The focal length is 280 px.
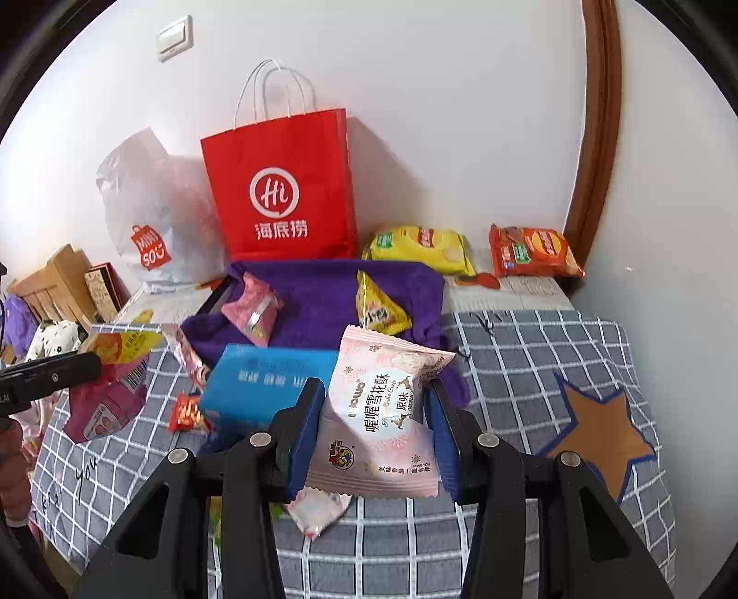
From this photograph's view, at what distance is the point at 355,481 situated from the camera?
91 millimetres

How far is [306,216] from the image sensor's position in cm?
41.7

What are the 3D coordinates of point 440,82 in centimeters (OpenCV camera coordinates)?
(10.8, -38.5, 34.7)

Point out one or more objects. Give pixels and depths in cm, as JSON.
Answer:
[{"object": "purple cloth", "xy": [323, 295], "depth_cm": 43.1}, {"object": "blue tissue pack", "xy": [263, 387], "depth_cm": 23.7}, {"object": "yellow chip bag", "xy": [420, 244], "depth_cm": 47.4}, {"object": "orange snack bag", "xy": [533, 251], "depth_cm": 46.7}, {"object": "red paper bag", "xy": [286, 194], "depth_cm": 39.4}, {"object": "pale pink snowflake crisp packet", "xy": [378, 419], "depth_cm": 9.8}]

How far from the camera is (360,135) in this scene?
0.422 meters

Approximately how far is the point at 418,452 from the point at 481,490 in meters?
0.033

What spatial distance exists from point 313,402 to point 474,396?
0.232m

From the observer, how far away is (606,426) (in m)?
0.227

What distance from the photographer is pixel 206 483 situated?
6.0 cm

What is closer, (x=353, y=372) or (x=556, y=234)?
(x=353, y=372)

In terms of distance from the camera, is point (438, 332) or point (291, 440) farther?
point (438, 332)

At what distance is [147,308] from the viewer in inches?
16.95

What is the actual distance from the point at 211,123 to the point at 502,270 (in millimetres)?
611

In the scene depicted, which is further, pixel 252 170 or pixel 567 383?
pixel 252 170

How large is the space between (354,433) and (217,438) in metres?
0.187

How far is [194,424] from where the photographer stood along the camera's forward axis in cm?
24.4

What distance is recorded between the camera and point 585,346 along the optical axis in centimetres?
32.9

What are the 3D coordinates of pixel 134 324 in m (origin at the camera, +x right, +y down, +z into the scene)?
(-0.437, 0.019, 0.379)
